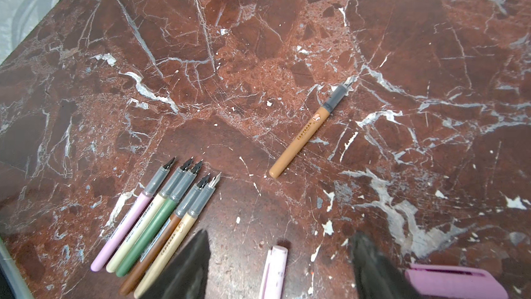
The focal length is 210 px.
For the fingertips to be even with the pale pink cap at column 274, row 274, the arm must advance 1.5 in.
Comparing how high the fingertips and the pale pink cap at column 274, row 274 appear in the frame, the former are higher.
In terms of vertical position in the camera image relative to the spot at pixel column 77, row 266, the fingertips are further up.
